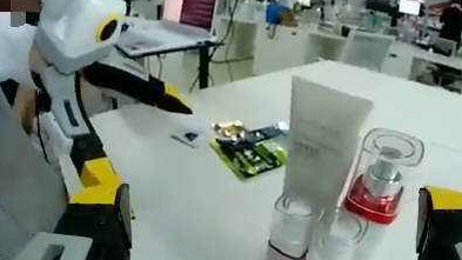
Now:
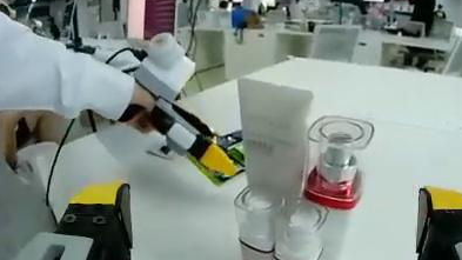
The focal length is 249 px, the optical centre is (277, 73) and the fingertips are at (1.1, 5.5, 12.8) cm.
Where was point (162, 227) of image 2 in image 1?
[177, 216]
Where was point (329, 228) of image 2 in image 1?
[365, 241]
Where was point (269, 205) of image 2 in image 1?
[310, 211]
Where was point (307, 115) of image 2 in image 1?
[362, 125]
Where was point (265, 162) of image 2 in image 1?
[308, 167]
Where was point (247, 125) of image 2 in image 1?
[296, 126]
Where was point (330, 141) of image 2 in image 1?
[382, 154]
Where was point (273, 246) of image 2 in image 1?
[304, 252]
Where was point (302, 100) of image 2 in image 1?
[360, 109]
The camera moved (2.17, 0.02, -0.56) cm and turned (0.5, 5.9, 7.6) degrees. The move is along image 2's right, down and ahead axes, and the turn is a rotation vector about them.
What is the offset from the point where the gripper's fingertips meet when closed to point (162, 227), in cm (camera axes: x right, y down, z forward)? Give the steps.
In image 1: (177, 216)
Lens distortion: too large to triangulate
Estimated depth: about 23.3 cm
Right of the camera: about -13.8 cm
Down from the camera: about 18.4 cm
From the fingertips = (right, down, depth) - fingertips = (-13.8, 18.4, 23.3) - (1.1, 5.5, 12.8) = (-14.9, 12.9, 10.5) cm
Between the fingers? no
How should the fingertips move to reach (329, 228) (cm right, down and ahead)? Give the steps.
In image 1: (365, 241)
Lens distortion: too large to triangulate
Estimated depth: about 13.6 cm
Right of the camera: about 3.4 cm
Down from the camera: about 10.0 cm
From the fingertips = (right, down, depth) - fingertips = (3.4, 10.0, 13.6) - (1.1, 5.5, 12.8) = (2.3, 4.5, 0.8) cm
Between the fingers? no
